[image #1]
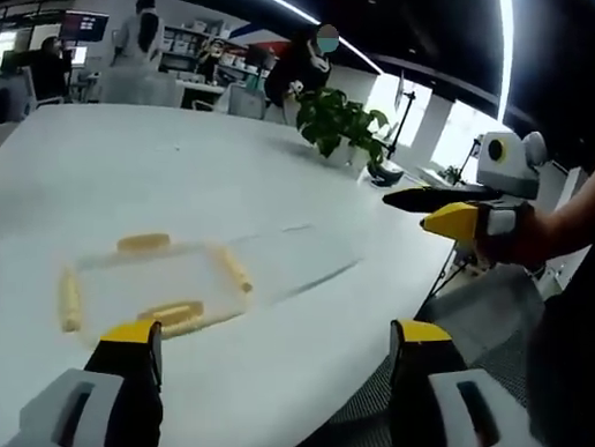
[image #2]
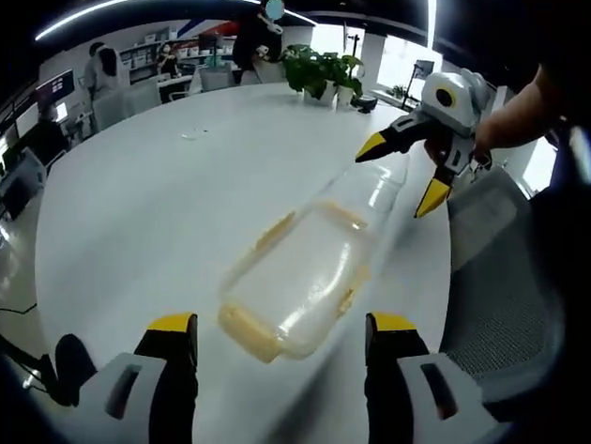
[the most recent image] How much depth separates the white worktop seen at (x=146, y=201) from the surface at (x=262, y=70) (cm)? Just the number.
89.3
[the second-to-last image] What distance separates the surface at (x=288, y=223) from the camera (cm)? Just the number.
42.8
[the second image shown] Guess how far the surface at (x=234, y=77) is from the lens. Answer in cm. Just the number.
209.8
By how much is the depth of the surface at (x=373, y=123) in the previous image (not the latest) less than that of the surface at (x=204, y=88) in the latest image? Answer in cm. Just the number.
103.3
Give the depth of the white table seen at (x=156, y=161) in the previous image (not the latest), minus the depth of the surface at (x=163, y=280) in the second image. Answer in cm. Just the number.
27.5
